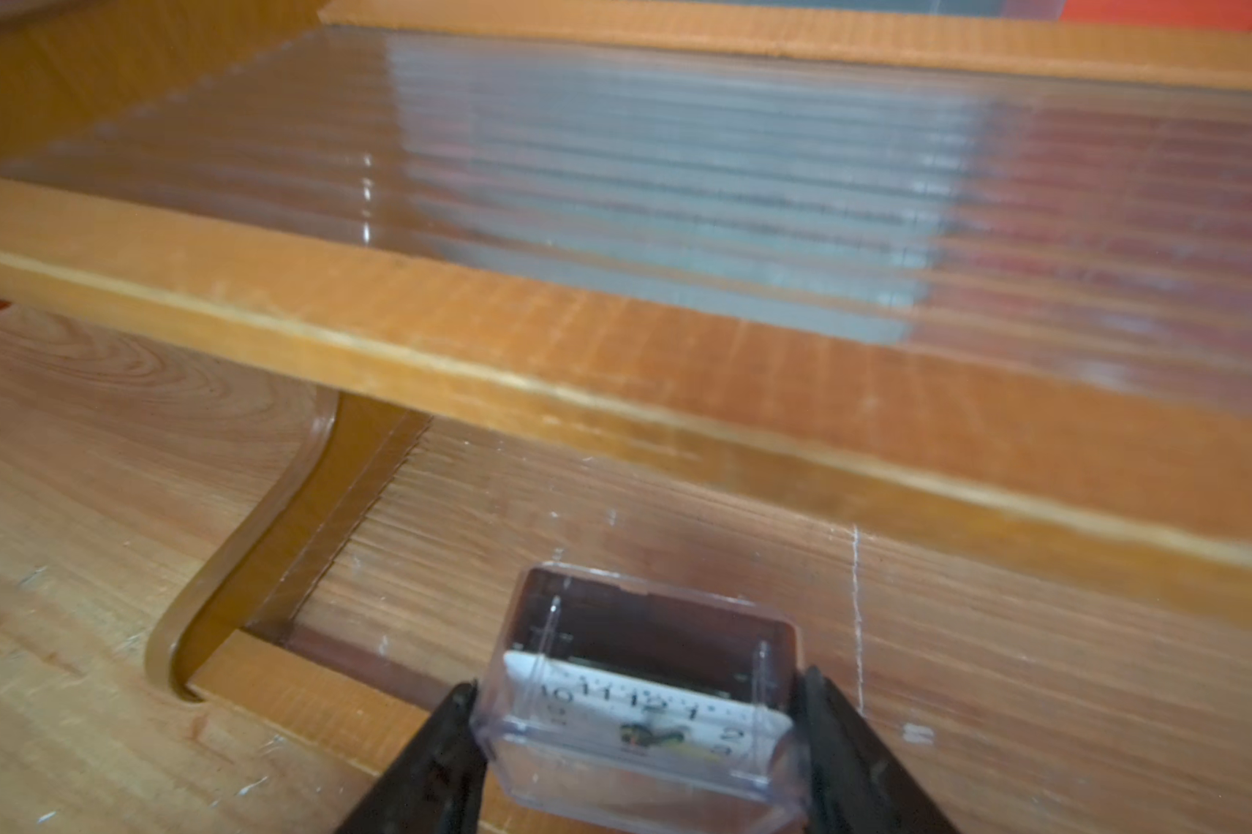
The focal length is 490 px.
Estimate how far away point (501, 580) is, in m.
0.207
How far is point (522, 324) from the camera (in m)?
0.060
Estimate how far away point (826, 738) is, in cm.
8.2
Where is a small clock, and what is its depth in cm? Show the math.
Location: (629, 720)
Endpoints: (487, 675), (799, 741)
Size in the image = √((799 − 487)² + (741 − 675)²) = 319 px
True size ≈ 5.8 cm
Distance from the camera = focal length × true size / size in the image = 490 × 5.8 / 319 = 8.9 cm
